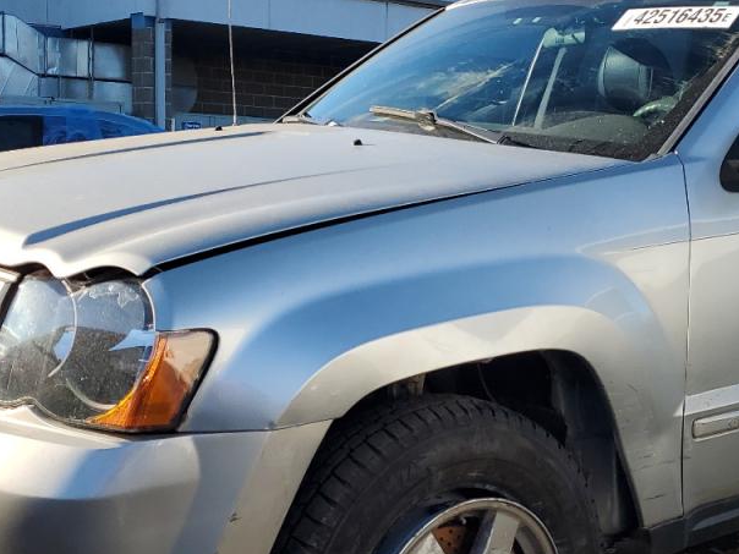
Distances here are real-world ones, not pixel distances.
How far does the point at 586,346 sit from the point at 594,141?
2.14 feet

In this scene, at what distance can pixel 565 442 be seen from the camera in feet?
9.79

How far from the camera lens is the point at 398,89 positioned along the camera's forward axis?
392 centimetres

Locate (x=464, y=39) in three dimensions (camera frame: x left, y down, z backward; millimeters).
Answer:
(-303, -754, -3985)

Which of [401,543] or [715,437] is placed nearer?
[401,543]

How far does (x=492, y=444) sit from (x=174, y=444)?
694 mm

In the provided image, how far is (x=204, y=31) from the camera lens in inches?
836

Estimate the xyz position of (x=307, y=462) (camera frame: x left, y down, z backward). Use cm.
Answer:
(11, 35, -236)

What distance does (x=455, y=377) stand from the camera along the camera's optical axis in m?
2.86

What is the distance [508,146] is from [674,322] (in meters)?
0.67

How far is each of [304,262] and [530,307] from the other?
0.52 meters

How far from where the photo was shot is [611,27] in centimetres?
353

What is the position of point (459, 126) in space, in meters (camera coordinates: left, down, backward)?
(-0.25, -0.41, -3.42)

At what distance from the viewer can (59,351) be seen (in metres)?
2.35

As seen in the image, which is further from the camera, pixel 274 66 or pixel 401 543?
pixel 274 66

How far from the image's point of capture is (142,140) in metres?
3.71

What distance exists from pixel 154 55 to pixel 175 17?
648mm

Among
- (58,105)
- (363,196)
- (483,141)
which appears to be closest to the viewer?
(363,196)

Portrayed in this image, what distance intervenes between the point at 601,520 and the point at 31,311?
4.75 feet

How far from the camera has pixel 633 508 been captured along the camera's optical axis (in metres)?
2.99

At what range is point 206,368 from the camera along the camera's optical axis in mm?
2258

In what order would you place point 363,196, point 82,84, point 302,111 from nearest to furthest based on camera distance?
point 363,196, point 302,111, point 82,84

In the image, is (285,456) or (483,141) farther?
(483,141)
